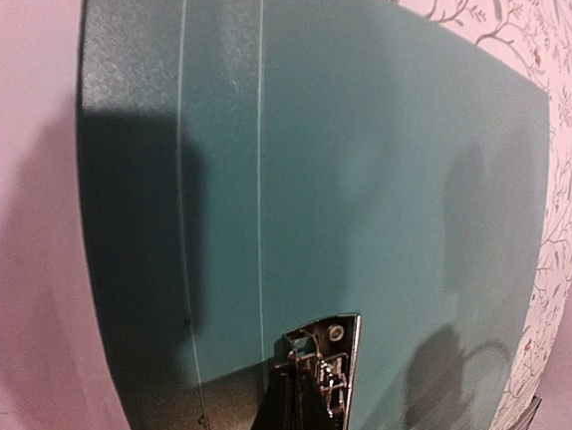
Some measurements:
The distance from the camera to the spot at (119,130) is 68 millimetres.
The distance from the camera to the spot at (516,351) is 229 millimetres.
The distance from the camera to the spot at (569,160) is 236 millimetres.
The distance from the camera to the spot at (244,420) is 69 millimetres.
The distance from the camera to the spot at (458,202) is 139 millimetres.
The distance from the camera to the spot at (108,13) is 60 millimetres.
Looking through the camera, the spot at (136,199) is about 73 millimetres away.
